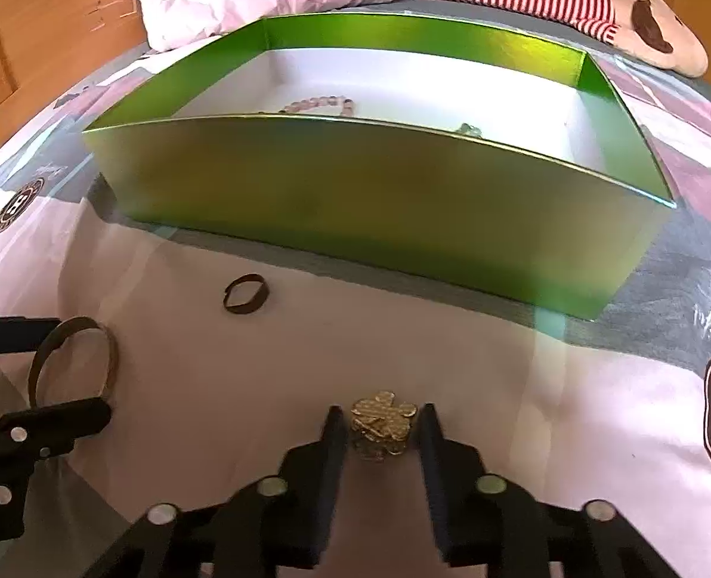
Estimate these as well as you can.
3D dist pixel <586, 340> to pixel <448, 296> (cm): 6.5
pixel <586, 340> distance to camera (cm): 13.6
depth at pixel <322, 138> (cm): 11.9
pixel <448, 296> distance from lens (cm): 15.4
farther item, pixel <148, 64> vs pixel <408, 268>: pixel <148, 64>
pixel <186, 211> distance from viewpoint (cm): 17.9
